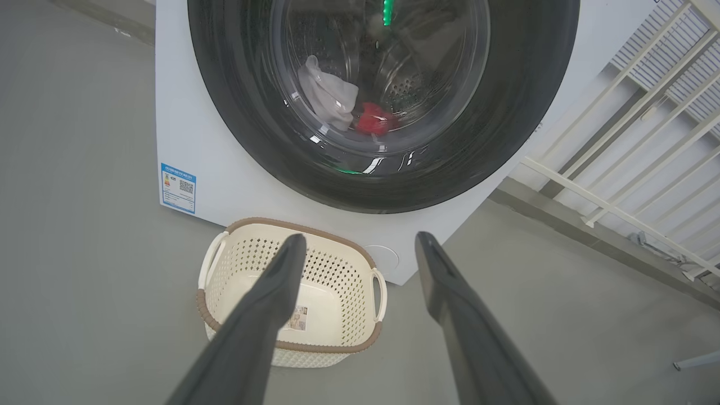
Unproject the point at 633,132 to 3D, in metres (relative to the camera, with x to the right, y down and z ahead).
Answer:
(1.359, -0.420, 1.309)

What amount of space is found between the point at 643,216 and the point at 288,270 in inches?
87.47

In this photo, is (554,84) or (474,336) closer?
(474,336)

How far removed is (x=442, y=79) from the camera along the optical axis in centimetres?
44.3

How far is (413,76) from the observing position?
1.525 ft

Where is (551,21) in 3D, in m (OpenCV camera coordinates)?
(0.226, -0.231, 0.312)

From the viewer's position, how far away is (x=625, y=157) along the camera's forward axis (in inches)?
53.59

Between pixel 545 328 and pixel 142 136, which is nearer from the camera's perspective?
pixel 142 136

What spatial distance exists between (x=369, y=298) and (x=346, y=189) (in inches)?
8.53

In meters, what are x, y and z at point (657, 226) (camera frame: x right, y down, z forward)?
(1.769, 0.058, 1.555)

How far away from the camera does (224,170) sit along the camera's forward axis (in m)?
0.521

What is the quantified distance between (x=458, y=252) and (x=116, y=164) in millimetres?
1032

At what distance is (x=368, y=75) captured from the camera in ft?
1.619

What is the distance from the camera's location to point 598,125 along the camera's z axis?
52.81 inches

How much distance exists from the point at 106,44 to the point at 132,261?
103.2cm

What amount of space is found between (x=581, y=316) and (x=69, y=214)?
154.7 centimetres

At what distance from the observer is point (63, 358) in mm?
373

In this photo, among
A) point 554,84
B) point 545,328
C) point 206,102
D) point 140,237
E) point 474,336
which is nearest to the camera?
point 474,336

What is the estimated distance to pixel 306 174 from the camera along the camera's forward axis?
1.544 feet

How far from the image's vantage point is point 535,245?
4.245 feet

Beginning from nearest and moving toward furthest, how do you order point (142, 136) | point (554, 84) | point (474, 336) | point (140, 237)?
point (474, 336) → point (554, 84) → point (140, 237) → point (142, 136)

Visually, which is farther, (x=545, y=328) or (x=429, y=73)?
(x=545, y=328)

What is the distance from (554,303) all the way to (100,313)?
1302 mm
